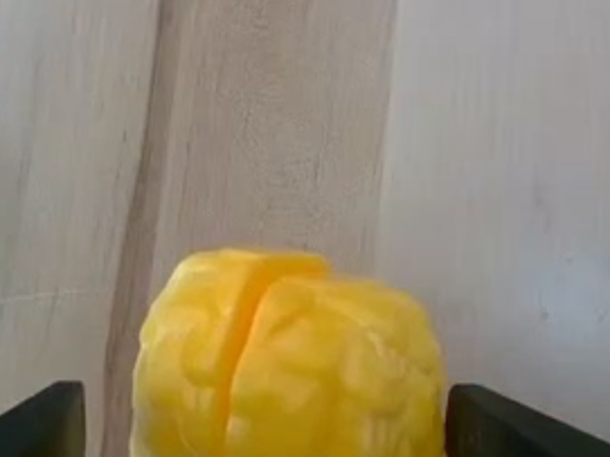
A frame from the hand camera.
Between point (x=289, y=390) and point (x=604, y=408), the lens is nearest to point (x=289, y=390).
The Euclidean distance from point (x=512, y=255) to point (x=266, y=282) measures six centimetres.
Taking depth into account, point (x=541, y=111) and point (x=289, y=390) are eight centimetres apart.
